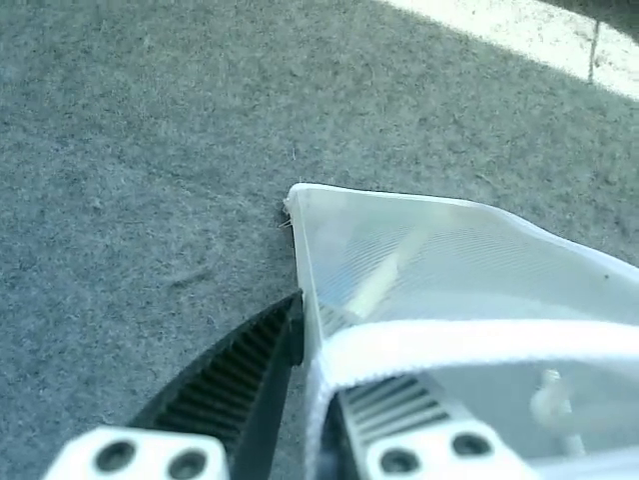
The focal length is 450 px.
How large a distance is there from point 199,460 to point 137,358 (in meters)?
0.222

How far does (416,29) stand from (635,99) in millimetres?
155

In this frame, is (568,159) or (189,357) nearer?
(189,357)

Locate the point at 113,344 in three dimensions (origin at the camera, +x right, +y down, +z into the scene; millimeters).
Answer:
(-125, 63, 275)

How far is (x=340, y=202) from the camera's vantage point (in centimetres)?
27.2

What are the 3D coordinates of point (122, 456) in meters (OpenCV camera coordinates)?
(-0.033, 0.036, 0.075)

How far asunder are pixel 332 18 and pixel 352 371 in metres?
0.274

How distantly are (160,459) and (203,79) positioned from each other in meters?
0.269

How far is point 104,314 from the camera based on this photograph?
10.91 inches

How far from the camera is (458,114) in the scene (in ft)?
0.981

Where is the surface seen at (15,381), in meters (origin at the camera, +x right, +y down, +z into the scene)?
(-0.182, 0.085, 0.271)

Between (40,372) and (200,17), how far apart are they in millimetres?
246

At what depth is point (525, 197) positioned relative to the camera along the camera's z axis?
0.293 m

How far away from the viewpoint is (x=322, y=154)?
0.961 ft

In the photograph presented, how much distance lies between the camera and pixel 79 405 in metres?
0.270

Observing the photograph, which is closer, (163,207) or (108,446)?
(108,446)

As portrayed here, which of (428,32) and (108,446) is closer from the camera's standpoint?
(108,446)

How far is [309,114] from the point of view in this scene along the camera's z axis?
0.971ft

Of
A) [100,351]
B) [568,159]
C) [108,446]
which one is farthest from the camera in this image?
[568,159]

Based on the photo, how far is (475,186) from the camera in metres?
0.293

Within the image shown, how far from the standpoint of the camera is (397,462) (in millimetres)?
75

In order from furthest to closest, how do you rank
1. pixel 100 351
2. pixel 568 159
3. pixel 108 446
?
pixel 568 159, pixel 100 351, pixel 108 446

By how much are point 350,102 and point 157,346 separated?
197mm
